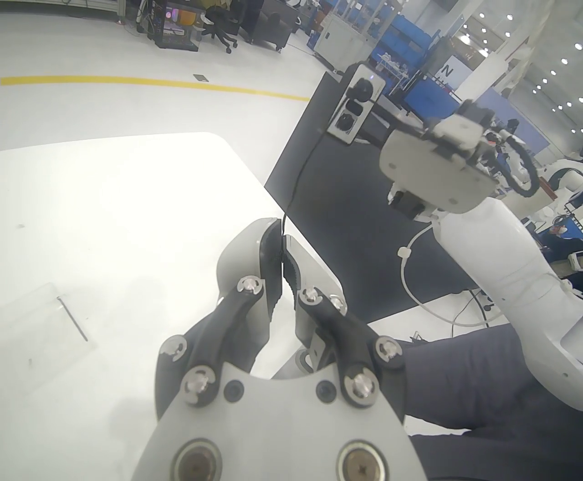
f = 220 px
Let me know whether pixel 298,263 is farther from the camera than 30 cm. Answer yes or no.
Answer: no
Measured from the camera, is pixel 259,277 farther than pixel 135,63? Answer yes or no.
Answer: no
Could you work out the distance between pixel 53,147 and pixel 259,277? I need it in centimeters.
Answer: 56.3 cm
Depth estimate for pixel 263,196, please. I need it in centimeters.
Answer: 58.2 cm
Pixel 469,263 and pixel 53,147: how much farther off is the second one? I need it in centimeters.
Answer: 11.0 cm
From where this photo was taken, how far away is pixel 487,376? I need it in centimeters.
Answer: 38.5 cm
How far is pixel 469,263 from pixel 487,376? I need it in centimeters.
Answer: 29.0 cm
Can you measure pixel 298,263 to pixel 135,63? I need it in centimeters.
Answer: 261.1 cm
